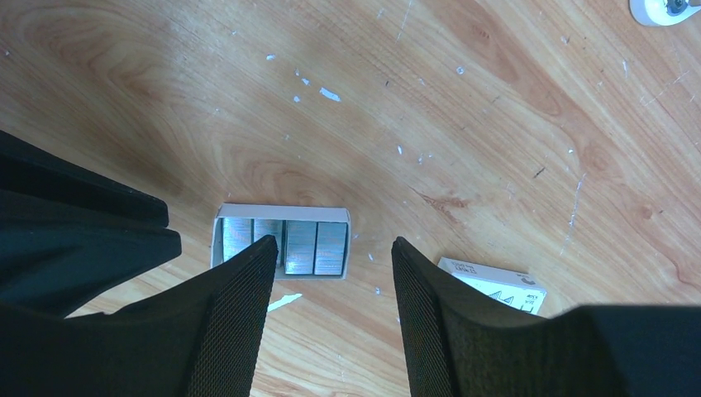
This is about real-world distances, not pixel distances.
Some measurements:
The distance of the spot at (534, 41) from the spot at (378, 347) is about 17 cm.
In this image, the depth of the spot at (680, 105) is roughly 16 cm.
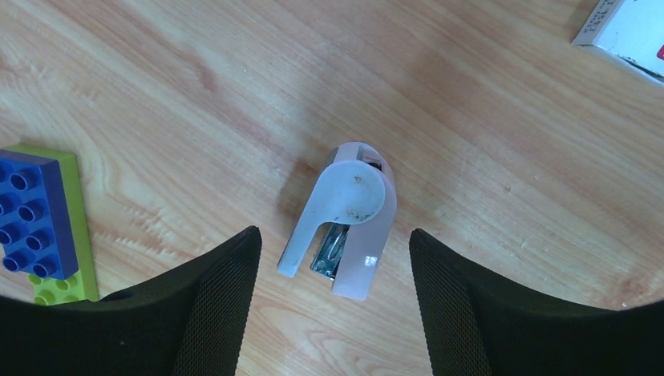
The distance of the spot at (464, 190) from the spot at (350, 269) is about 6 cm.
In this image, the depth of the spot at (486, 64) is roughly 13 cm.
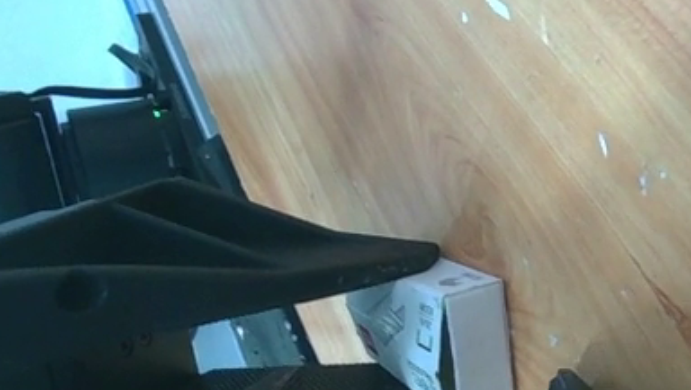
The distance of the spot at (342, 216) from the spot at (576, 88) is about 14 cm.
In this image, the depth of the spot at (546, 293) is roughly 15 cm.
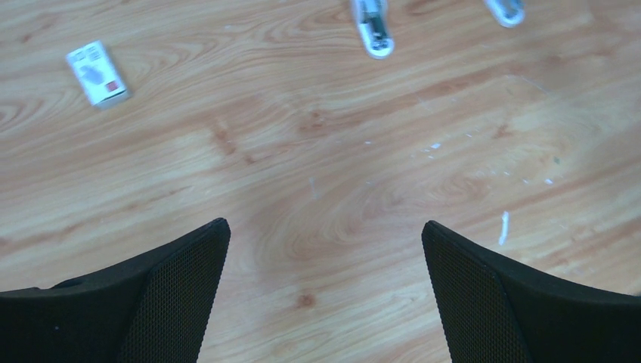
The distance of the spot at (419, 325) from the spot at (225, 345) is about 18 cm.
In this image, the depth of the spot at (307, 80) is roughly 33 cm.
